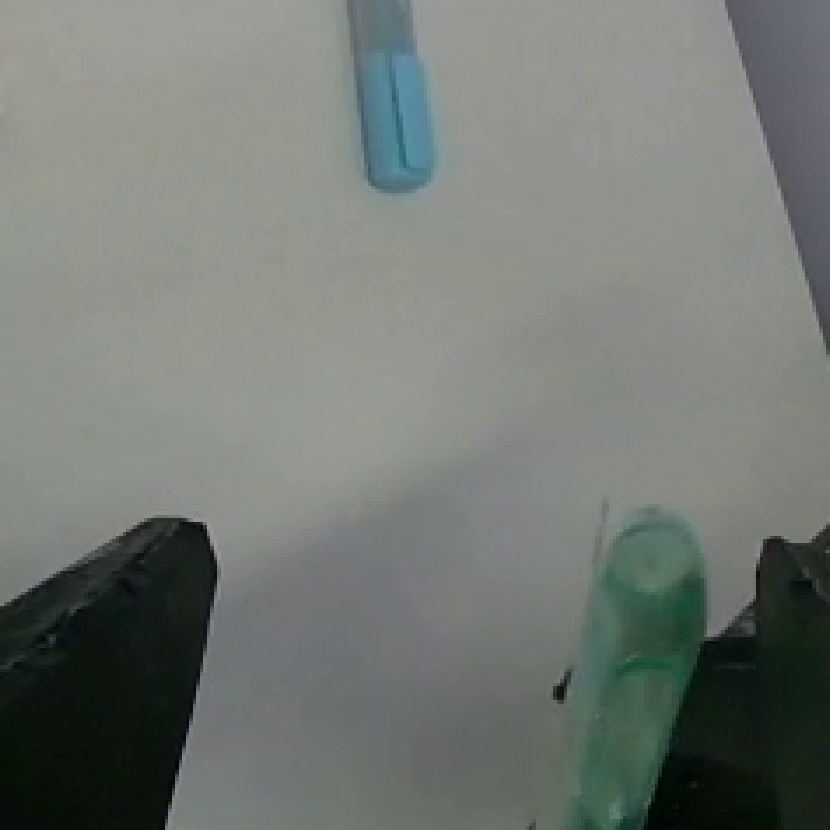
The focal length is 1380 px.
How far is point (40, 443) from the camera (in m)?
0.367
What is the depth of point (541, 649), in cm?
51.4
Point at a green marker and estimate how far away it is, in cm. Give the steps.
Position in the image: (639, 695)
Opposite edges: (569, 682), (682, 708)
Span in the image = sqrt((682 - 569)^2 + (708 - 682)^2) = 116 px
Real span: about 1.3 cm
Distance = focal length * real span / span in the image = 1380 * 1.3 / 116 = 15.5 cm
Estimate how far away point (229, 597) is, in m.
0.408
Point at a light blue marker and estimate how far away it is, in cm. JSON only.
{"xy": [386, 19], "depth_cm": 47.6}
